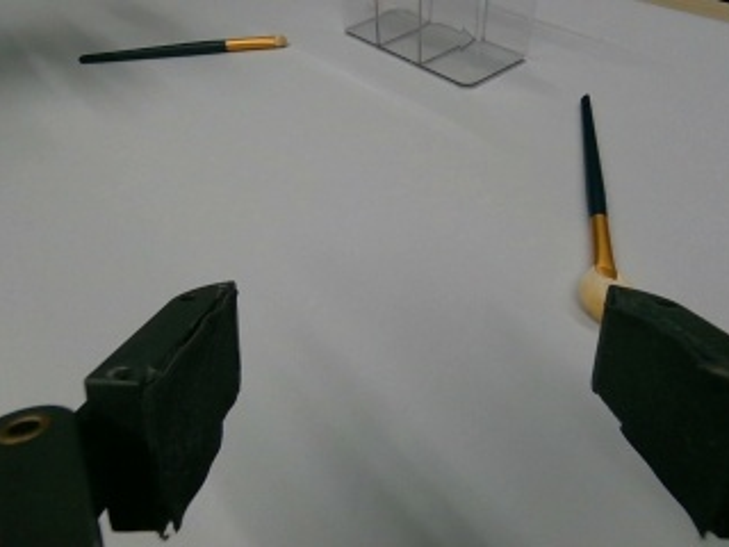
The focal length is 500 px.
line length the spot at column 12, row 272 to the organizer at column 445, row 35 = 27.3cm
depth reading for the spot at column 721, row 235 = 20.3cm
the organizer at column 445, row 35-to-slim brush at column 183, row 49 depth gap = 5.2cm
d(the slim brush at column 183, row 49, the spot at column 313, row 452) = 32.5cm
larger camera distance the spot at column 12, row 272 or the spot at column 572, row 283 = the spot at column 12, row 272
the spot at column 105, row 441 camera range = 6.4cm
